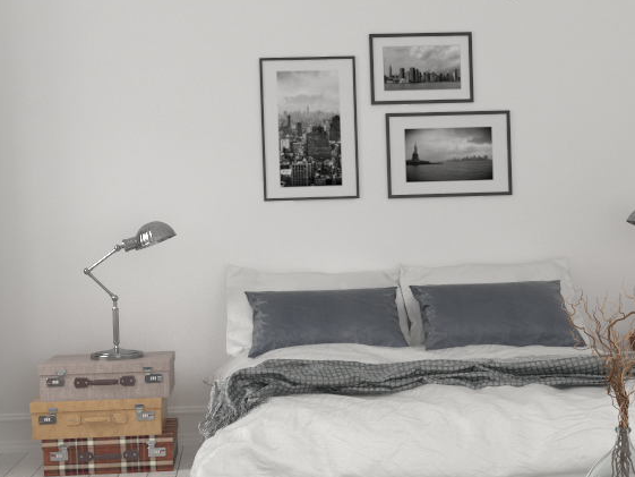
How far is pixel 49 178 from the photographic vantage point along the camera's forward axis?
5.61m

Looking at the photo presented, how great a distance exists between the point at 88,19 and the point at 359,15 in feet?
5.02

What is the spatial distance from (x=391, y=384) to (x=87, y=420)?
1752 mm

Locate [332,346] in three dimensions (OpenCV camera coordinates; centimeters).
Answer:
(7, 54, 499)

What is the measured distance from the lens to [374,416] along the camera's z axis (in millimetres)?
3487

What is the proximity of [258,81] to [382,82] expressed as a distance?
27.8 inches

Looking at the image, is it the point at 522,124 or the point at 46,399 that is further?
the point at 522,124

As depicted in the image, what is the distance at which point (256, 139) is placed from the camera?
5.72 metres

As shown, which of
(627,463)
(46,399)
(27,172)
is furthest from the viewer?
(27,172)

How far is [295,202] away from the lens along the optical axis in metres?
5.73

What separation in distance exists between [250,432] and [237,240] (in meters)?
2.40

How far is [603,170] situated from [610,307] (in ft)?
2.61

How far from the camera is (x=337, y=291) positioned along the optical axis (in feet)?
17.3

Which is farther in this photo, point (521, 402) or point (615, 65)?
point (615, 65)

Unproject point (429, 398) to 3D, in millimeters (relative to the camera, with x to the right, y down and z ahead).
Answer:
(408, 582, 3659)

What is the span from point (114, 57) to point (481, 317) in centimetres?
249

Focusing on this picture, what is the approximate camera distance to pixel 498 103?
5.85m

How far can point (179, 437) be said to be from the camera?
18.5 feet

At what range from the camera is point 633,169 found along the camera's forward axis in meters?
5.91

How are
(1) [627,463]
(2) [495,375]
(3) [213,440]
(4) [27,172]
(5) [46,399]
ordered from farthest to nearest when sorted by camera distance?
(4) [27,172] → (5) [46,399] → (2) [495,375] → (3) [213,440] → (1) [627,463]

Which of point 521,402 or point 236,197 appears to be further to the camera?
point 236,197

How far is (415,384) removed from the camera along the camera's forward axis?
12.8 feet

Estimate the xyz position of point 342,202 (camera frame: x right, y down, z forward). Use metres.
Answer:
(0.14, -0.21, 5.76)
